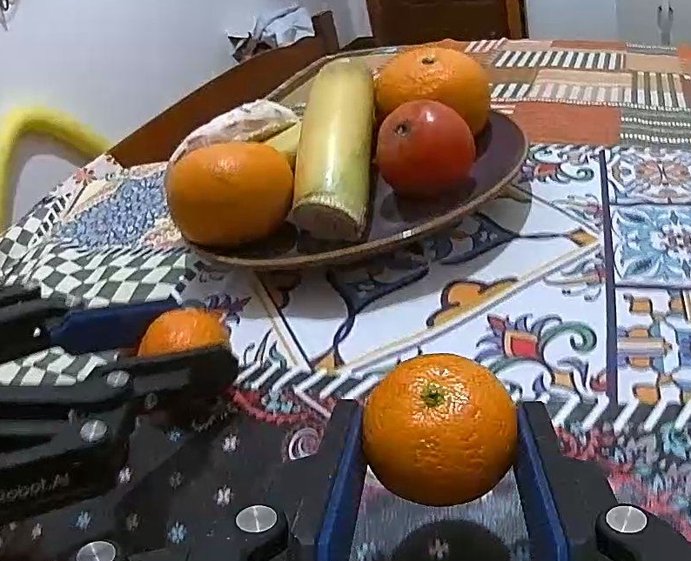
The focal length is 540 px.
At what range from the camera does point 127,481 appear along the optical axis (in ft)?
0.58

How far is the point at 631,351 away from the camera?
17.0cm

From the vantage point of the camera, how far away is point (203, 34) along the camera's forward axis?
179.9 cm

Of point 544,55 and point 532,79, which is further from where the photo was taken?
point 544,55

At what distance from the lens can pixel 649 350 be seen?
167mm

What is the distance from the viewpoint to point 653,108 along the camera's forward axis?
752 millimetres

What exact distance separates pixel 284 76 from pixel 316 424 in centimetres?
121.7

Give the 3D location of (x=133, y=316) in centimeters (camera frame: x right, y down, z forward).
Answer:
(-8.4, 1.3, 20.0)

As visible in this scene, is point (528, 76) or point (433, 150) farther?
point (528, 76)

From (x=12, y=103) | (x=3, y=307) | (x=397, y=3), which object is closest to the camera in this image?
(x=3, y=307)

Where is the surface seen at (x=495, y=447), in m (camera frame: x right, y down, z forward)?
(0.027, 0.031, 0.095)

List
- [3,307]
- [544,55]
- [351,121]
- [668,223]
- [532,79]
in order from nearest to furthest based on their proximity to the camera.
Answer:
[3,307]
[668,223]
[351,121]
[532,79]
[544,55]

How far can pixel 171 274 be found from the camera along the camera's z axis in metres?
0.29

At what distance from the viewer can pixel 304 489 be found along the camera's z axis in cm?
8.3

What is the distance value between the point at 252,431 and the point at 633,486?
126mm

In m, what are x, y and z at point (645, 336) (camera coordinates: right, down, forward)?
(0.108, 0.020, 0.173)

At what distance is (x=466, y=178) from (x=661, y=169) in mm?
116

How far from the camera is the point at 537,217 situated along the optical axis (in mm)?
250

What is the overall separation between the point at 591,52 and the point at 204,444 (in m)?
1.19

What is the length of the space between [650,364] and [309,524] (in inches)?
5.54

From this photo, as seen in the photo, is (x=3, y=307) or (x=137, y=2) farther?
(x=137, y=2)

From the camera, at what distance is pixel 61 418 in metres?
0.13

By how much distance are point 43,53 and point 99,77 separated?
0.22 m
